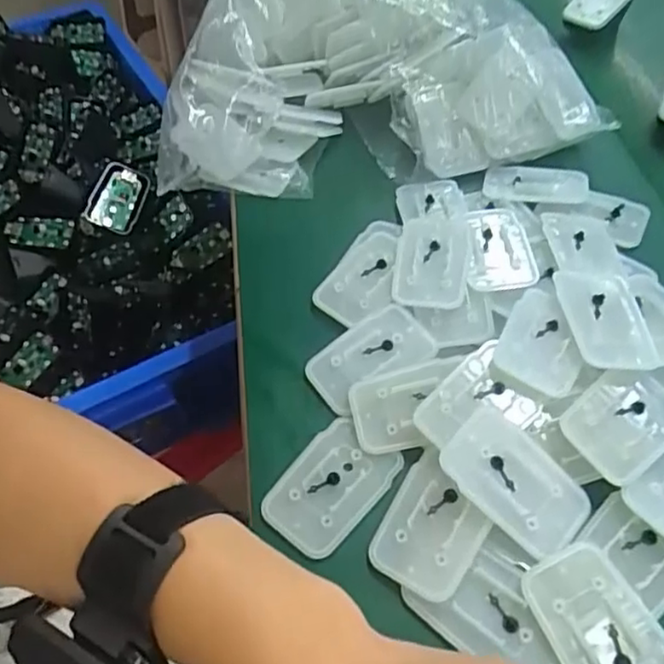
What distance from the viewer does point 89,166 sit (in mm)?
642

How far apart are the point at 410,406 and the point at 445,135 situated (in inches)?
8.05

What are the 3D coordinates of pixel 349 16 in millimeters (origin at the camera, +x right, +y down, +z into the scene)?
(13, -234, 468)

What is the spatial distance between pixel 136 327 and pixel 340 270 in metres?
0.262

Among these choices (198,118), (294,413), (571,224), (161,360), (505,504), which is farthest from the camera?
(161,360)

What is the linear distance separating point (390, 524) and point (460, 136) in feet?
0.883

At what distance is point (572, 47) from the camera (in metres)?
0.566

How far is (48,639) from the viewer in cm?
25.5

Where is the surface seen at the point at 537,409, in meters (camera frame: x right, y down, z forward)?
(0.102, 0.038, 0.323)

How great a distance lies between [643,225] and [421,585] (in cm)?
26.9

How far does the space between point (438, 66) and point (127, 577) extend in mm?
367

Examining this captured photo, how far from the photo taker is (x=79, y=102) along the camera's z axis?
65.6cm

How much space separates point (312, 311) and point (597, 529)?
0.193 meters

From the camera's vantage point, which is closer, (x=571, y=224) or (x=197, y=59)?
(x=571, y=224)

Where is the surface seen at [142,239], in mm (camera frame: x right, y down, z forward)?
(-183, -90, 616)

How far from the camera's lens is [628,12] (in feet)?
1.772

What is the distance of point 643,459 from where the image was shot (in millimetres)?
311

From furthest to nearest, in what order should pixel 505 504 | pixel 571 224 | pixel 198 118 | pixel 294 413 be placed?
pixel 198 118, pixel 571 224, pixel 294 413, pixel 505 504

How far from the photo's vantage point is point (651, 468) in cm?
30.8

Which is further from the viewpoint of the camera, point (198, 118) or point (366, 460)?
point (198, 118)

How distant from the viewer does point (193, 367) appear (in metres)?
0.525

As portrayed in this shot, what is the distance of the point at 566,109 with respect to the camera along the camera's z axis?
438 mm

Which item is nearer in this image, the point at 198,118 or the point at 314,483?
the point at 314,483
